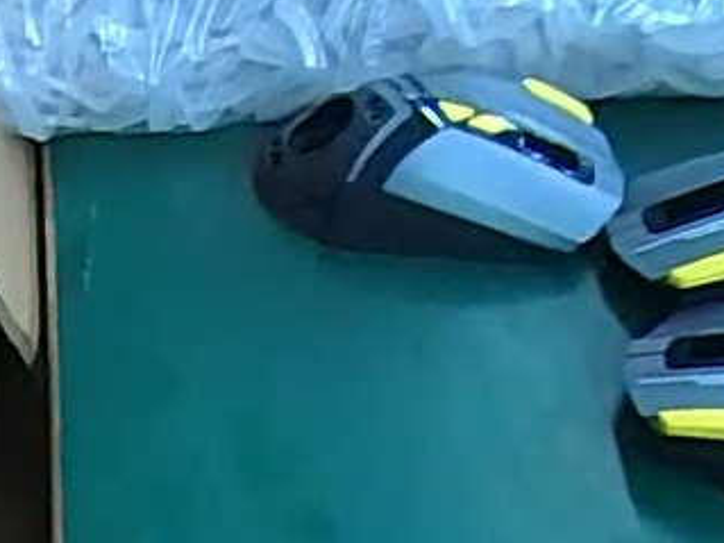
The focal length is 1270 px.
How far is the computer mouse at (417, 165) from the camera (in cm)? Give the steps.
Edges: (251, 177), (623, 177)
Physical size ≈ 12.7 cm
Apparent size = 623 - 251 = 372 px
Depth = focal length × physical size / apparent size = 1270 × 12.7 / 372 = 43.4 cm
